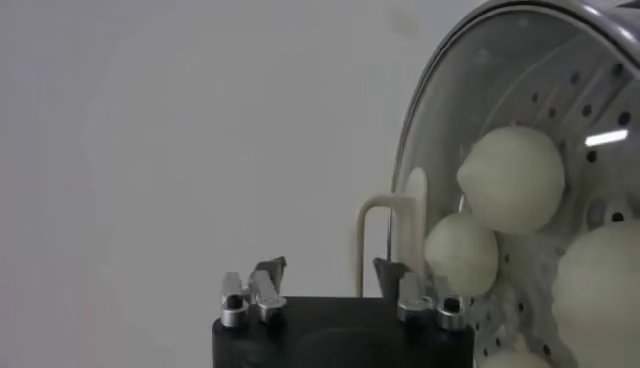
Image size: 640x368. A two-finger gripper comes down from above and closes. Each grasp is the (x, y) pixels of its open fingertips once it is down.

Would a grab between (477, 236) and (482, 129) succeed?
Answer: No

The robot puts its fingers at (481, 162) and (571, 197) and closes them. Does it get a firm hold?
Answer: Yes

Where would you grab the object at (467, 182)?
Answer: [[515, 244], [518, 118]]

